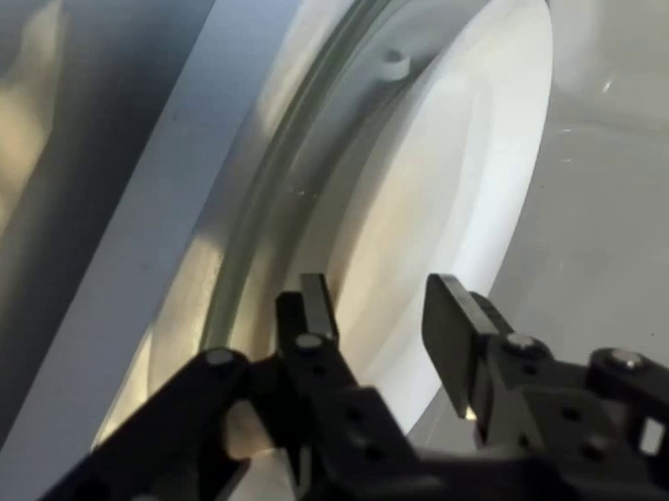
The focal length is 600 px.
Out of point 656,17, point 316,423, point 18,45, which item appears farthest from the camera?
point 656,17

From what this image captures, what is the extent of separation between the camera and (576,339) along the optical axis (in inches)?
14.54

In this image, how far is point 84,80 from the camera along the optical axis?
0.480ft

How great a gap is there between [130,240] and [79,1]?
6.0 centimetres

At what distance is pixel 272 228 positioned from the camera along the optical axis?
6.30 inches

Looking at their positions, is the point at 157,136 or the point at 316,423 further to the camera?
the point at 157,136

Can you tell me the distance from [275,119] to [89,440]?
9.1cm

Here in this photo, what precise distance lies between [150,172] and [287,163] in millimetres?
36

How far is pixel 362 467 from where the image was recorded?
0.279 feet

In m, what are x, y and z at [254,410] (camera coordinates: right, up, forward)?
(-0.016, -0.031, 0.115)

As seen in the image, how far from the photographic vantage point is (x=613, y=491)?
0.082 meters

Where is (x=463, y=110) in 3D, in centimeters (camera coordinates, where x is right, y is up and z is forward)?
(5.0, 5.5, 24.0)

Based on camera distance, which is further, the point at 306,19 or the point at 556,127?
the point at 556,127

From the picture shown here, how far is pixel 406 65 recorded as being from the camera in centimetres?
18.7

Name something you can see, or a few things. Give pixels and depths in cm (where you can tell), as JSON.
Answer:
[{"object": "white plate", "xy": [462, 137], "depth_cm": 25.5}, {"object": "glass turntable", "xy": [270, 181]}]

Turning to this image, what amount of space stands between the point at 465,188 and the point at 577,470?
201mm

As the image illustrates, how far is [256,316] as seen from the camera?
0.546 ft

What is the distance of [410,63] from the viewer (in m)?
0.189
